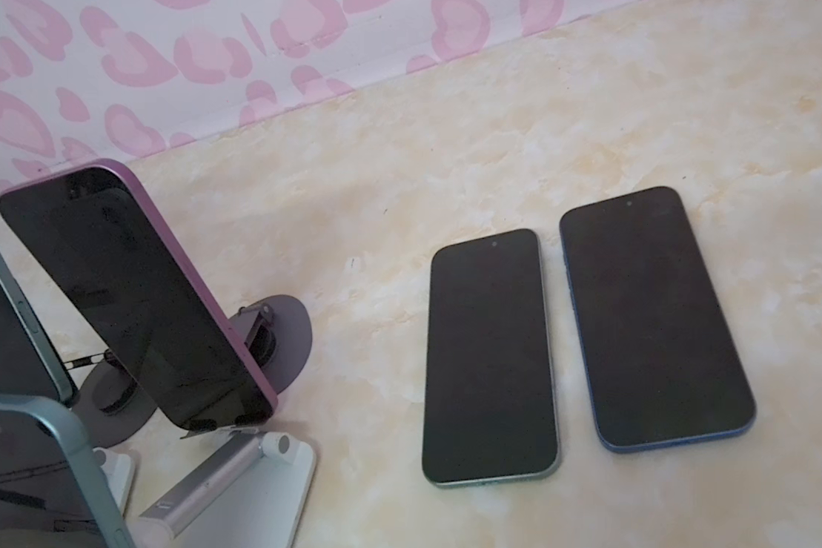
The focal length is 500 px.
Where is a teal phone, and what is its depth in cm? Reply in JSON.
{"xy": [14, 446], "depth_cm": 16.1}
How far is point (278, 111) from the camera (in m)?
0.538
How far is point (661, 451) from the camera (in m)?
0.231
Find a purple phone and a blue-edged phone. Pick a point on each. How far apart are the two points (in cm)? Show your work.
Purple phone: at (84, 217), depth ≈ 22.3 cm
Blue-edged phone: at (671, 394), depth ≈ 23.6 cm
Difference in the image plane ≈ 27.9 cm
Depth difference = 23.6 − 22.3 = 1.3 cm
Straight-line distance = √(difference in the image plane² + depth difference²) = √(27.9² + 1.3²) = 27.9 cm
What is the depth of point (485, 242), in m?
0.316
